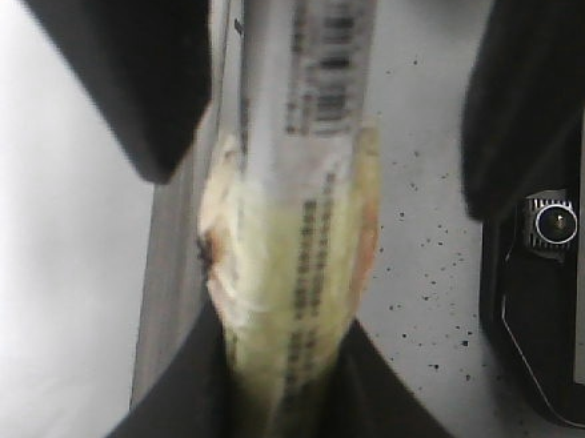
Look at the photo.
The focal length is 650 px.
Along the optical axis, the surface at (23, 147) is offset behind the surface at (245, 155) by one hundred millimetres.
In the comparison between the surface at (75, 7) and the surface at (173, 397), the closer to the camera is the surface at (75, 7).
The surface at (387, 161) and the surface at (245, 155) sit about nine hundred sixty-eight millimetres from each other.
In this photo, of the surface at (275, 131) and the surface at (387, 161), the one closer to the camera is the surface at (275, 131).
